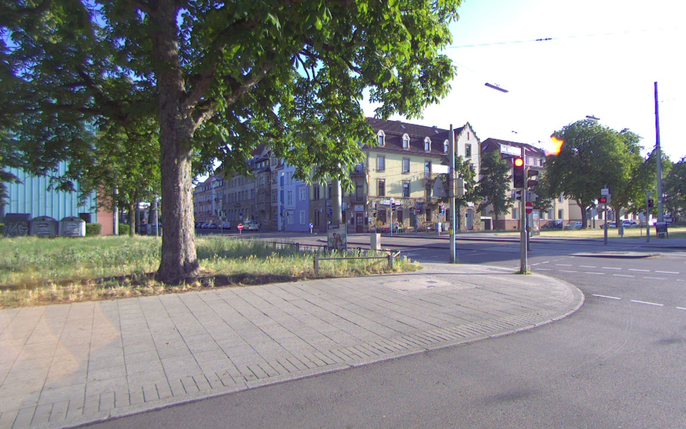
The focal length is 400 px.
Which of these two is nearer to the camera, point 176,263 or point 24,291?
point 24,291

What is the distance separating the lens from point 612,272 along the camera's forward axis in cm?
1060

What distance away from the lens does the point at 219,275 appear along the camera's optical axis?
8.01 m

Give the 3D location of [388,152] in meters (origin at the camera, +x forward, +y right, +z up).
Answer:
(57.55, 6.64, 8.69)

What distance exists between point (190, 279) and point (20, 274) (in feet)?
12.0

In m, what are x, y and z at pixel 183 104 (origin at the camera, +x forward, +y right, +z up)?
(7.78, -3.08, 2.04)

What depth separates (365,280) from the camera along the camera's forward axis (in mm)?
8287

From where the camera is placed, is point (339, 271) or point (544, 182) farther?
point (544, 182)

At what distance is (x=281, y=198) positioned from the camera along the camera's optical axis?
75.6 m

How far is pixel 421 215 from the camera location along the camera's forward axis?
60492 millimetres

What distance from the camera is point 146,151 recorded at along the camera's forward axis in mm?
12480

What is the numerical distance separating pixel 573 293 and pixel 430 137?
191 feet

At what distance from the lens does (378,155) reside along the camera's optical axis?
5693cm

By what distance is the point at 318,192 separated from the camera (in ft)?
207

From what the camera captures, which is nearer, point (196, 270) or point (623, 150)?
point (196, 270)

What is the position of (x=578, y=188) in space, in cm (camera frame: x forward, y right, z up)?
(5529, 3369, 360)

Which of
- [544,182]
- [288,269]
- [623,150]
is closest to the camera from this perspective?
[288,269]

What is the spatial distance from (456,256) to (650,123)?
25.4 m

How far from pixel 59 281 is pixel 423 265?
26.4 ft

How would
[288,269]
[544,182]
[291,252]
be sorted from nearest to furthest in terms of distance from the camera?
[288,269]
[291,252]
[544,182]

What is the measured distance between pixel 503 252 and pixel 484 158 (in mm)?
36961

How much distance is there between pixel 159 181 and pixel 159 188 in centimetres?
13

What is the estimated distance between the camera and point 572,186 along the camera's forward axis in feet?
184
